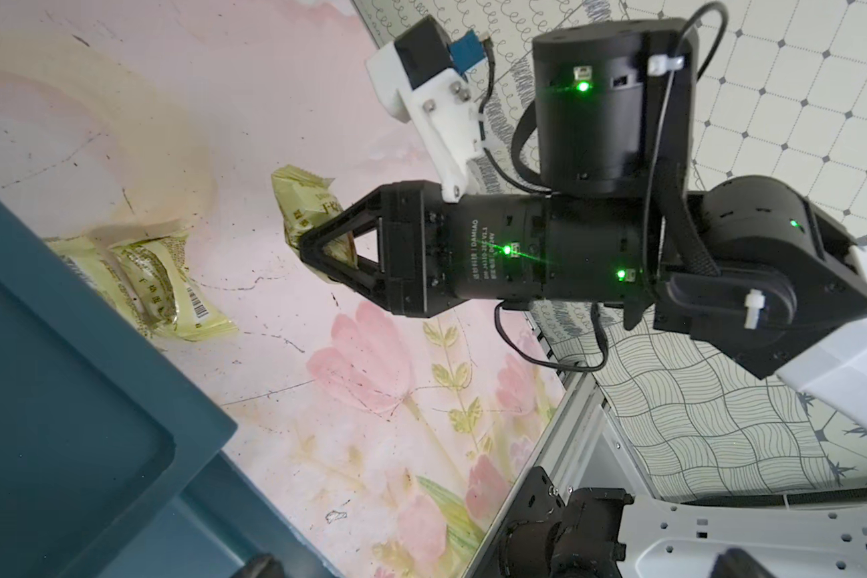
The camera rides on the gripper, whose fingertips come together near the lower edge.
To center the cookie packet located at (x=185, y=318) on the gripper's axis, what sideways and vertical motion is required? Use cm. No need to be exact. 21 cm to the left and 5 cm down
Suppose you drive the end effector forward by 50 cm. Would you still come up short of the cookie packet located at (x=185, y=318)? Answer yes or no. no
